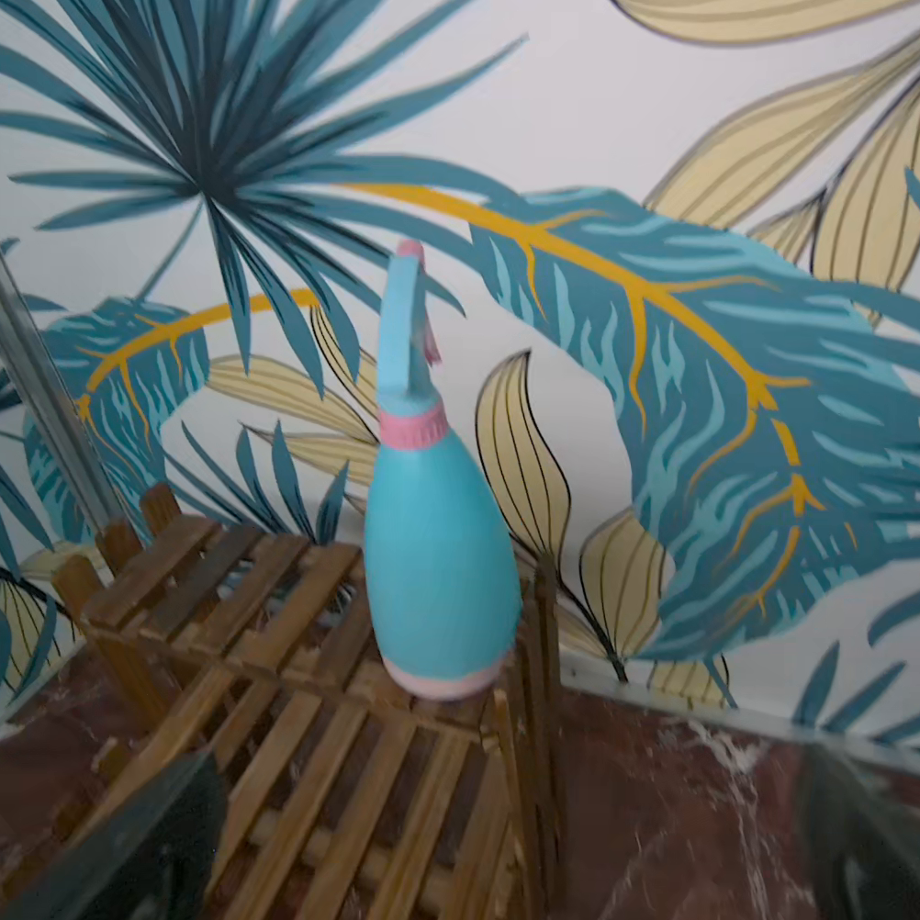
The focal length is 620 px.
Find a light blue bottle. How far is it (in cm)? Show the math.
Pixel: (443, 579)
Edge pixels: (390, 267), (461, 697)
Size in the image = sqrt((461 - 390)**2 + (697 - 267)**2) = 436 px
Actual size ~ 20.5 cm
Depth = focal length * actual size / size in the image = 620 * 20.5 / 436 = 29.2 cm
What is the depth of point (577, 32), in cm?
39.2
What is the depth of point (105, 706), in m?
0.67
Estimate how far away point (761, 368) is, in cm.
46.0
